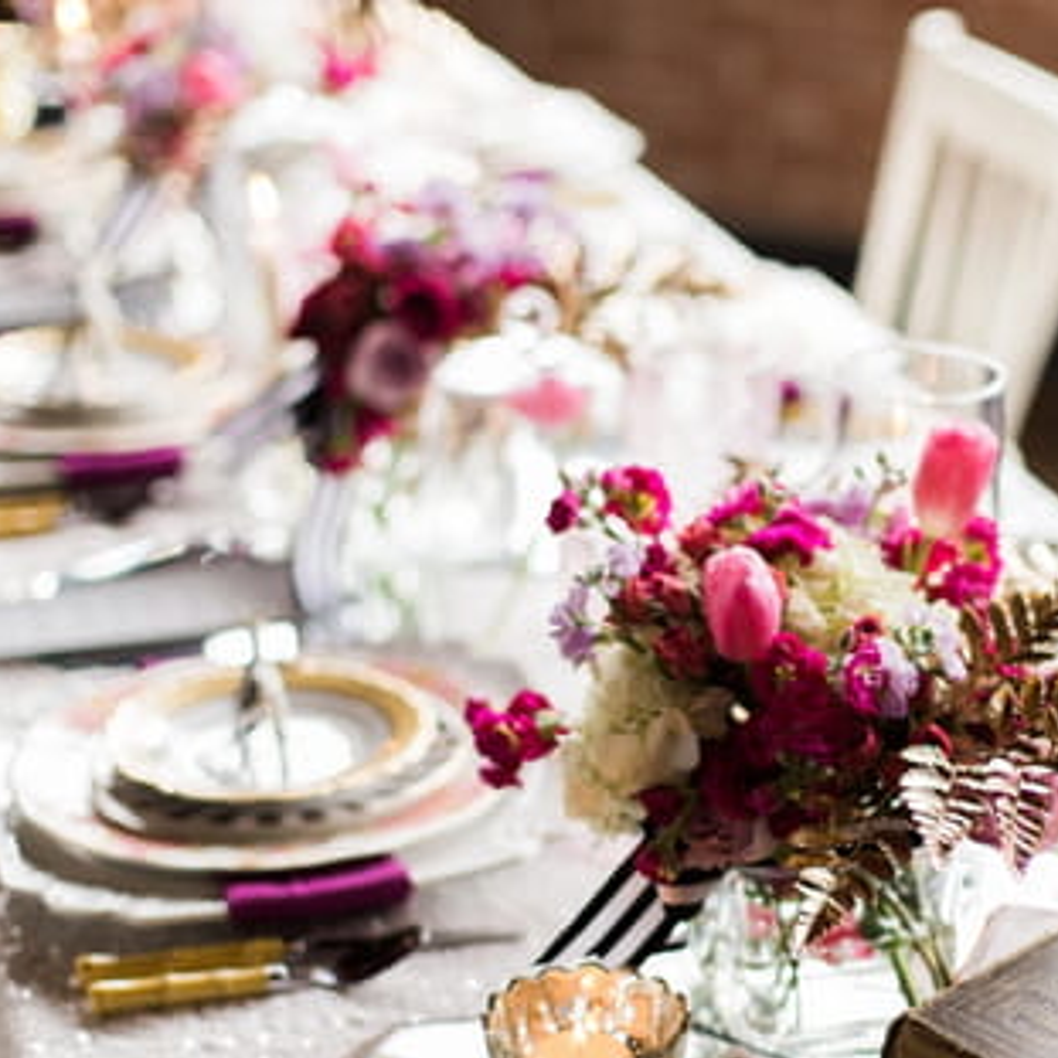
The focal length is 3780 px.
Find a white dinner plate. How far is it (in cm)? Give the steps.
Location: (130, 852)
Opposite edges: (8, 790), (484, 814)
Size in the image = √((484 - 8)² + (814 - 790)²) = 477 px
Physical size ≈ 24.0 cm
Depth = focal length · physical size / size in the image = 3780 · 24.0 / 477 = 190.2 cm
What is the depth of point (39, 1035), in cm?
173.8
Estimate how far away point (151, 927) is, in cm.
182.2
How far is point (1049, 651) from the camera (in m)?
1.600
